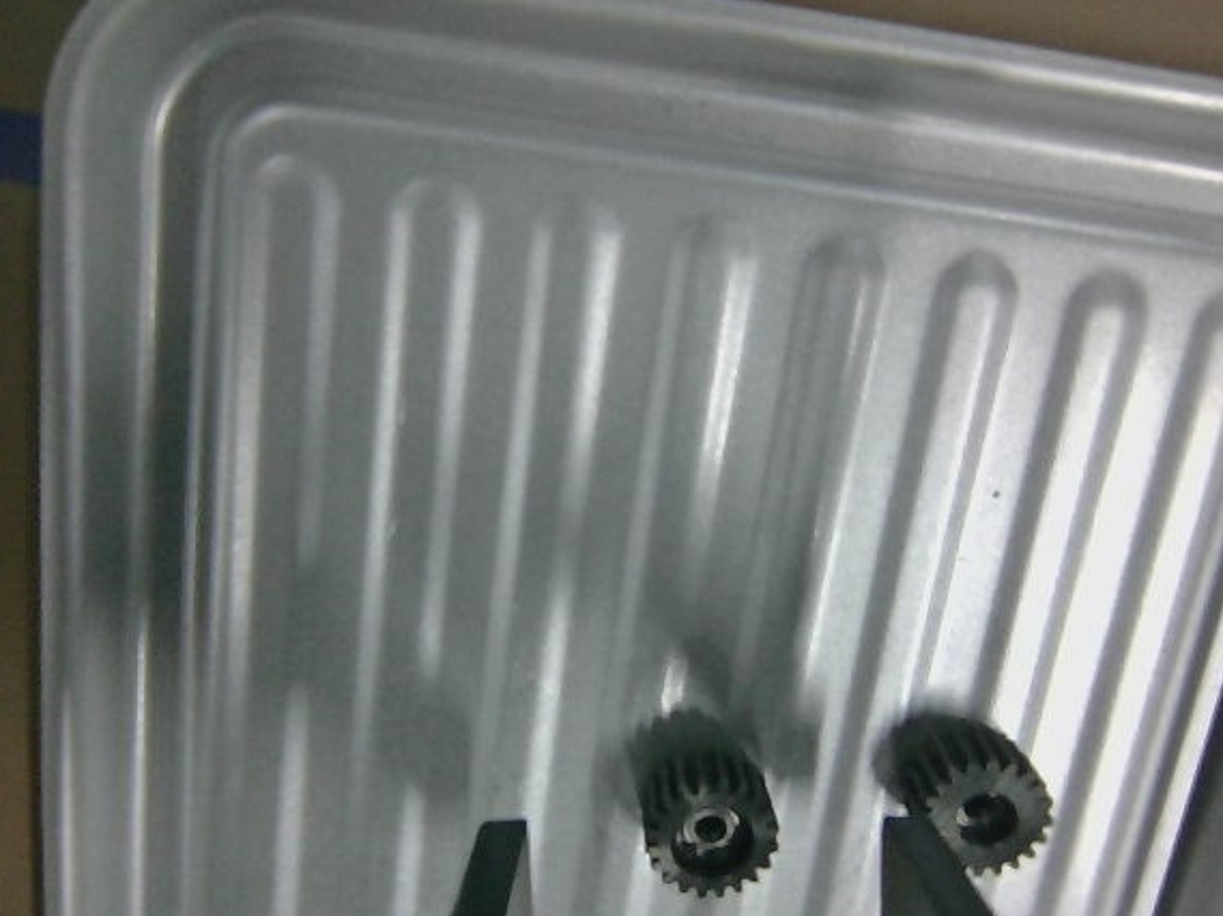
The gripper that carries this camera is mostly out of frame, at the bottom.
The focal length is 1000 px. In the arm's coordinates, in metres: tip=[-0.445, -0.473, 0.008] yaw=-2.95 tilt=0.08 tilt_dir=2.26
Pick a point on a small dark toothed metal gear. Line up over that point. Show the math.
Small dark toothed metal gear: at (706, 831)
Where the gripper would land: (703, 871)
Error right in the picture ≈ 0.001 m
Error up in the picture ≈ 0.005 m
Picture right, in the arm's axes = (cos(yaw), sin(yaw)) = (cos(-2.95), sin(-2.95)) = (-0.982, -0.190)
Picture up, in the arm's axes = (-sin(yaw), cos(yaw)) = (0.190, -0.982)
Move = error right · picture right + error up · picture up = 0.001 · (-0.982, -0.190) + 0.005 · (0.190, -0.982) = (0.000, -0.005) m
Target = tip + move = (-0.445, -0.473) + (0.000, -0.005) = (-0.445, -0.478) m
Distance to move = √(0.000² + (-0.005)²) = 0.005 m
Lined up to begin with (within 0.02 m)? 0.005 < 0.02, so yes
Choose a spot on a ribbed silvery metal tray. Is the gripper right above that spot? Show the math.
Ribbed silvery metal tray: at (155, 536)
Where the gripper would land: (703, 871)
Error right in the picture ≈ -0.083 m
Error up in the picture ≈ 0.056 m
Picture right, in the arm's axes = (cos(yaw), sin(yaw)) = (cos(-2.95), sin(-2.95)) = (-0.982, -0.190)
Picture up, in the arm's axes = (-sin(yaw), cos(yaw)) = (0.190, -0.982)
Move = error right · picture right + error up · picture up = -0.083 · (-0.982, -0.190) + 0.056 · (0.190, -0.982) = (0.092, -0.039) m
Target = tip + move = (-0.445, -0.473) + (0.092, -0.039) = (-0.353, -0.512) m
Distance to move = √(0.092² + (-0.039)²) = 0.100 m
Lined up (within 0.02 m)? 0.100 ≥ 0.02, so no
